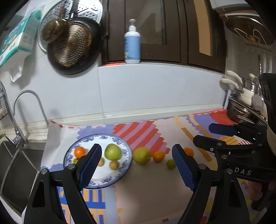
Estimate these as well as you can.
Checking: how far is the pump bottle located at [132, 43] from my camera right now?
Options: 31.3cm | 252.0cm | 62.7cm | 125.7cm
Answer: 31.3cm
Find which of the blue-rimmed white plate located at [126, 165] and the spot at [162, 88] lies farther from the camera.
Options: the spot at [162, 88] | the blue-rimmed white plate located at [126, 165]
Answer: the spot at [162, 88]
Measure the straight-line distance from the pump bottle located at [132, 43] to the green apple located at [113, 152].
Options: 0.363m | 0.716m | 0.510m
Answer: 0.363m
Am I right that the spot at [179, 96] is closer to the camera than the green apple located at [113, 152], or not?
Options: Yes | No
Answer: No
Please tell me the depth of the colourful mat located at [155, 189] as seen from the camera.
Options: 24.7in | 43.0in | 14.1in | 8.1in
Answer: 8.1in
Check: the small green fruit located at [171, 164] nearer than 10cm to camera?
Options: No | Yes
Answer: No
